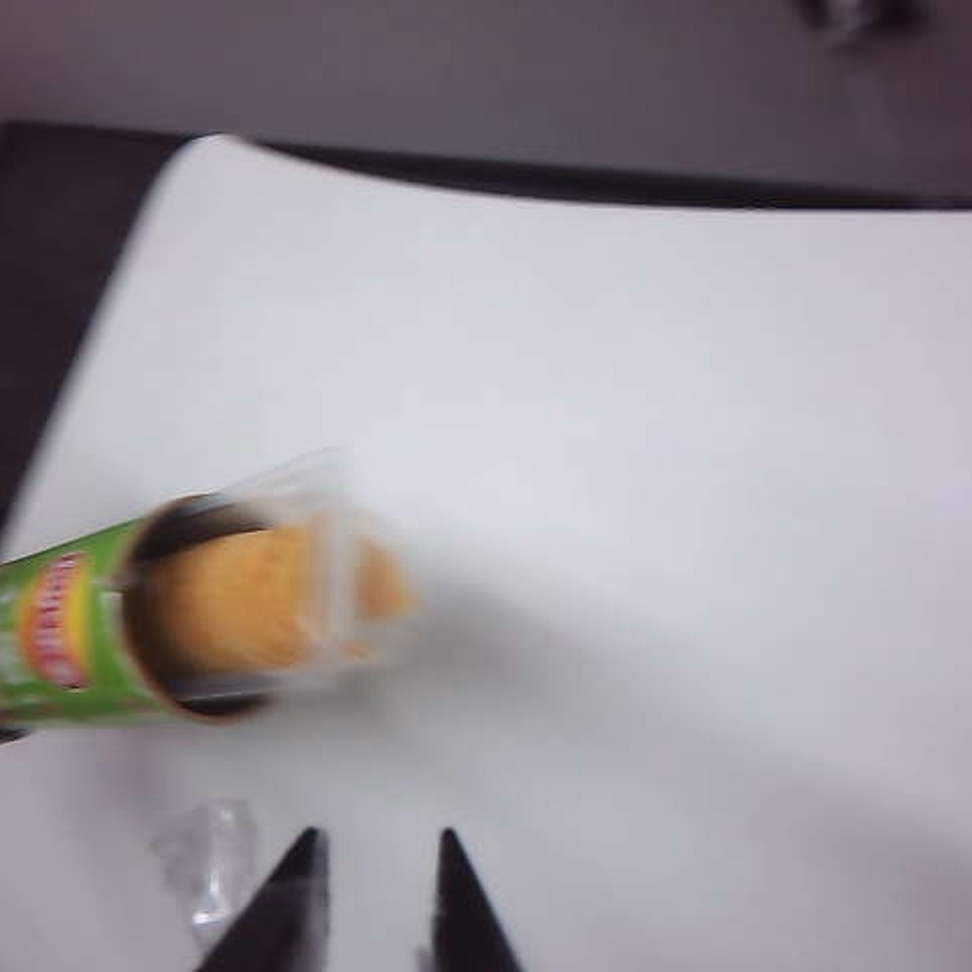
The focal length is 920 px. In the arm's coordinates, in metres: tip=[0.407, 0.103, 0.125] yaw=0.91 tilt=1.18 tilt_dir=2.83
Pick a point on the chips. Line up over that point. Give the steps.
Chips: pixel (252, 596)
Where the gripper would land: (907, 933)
Error right in the image: about -0.120 m
Error up in the image: about 0.078 m
Image right, in the arm's axes = (cos(yaw), sin(yaw)) = (cos(0.91), sin(0.91)) = (0.614, 0.790)
Image up, in the arm's axes = (-sin(yaw), cos(yaw)) = (-0.790, 0.614)
Move = error right * image right + error up * image up = -0.120 * (0.614, 0.790) + 0.078 * (-0.790, 0.614) = (-0.135, -0.047) m
Target = tip + move = (0.407, 0.103) + (-0.135, -0.047) = (0.272, 0.056) m
Distance to move = sqrt((-0.135)^2 + (-0.047)^2) = 0.143 m
Lined up to begin with (within 0.02 m)? 0.143 >= 0.02, so no
